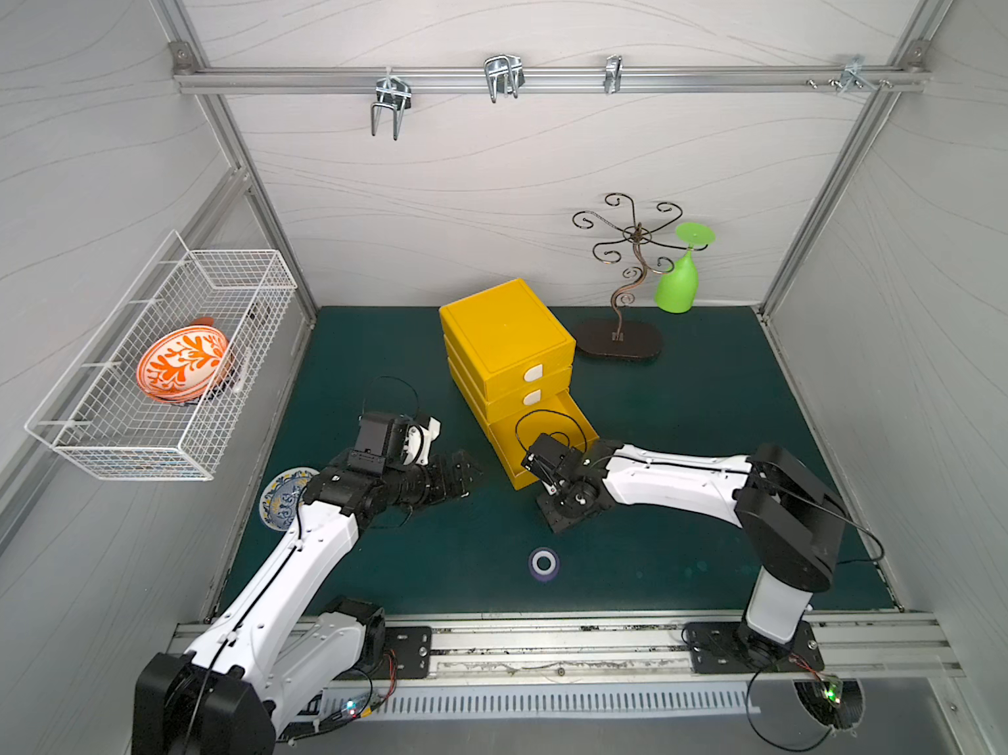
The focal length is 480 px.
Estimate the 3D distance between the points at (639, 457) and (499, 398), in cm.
34.1
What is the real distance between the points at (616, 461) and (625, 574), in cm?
32.6
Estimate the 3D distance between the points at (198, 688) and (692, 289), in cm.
95.2
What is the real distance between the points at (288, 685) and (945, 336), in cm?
101.4
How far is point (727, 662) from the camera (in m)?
0.74
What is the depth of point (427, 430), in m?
0.77
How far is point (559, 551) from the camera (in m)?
0.85
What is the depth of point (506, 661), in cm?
74.6
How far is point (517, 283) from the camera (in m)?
0.98
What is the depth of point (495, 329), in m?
0.90
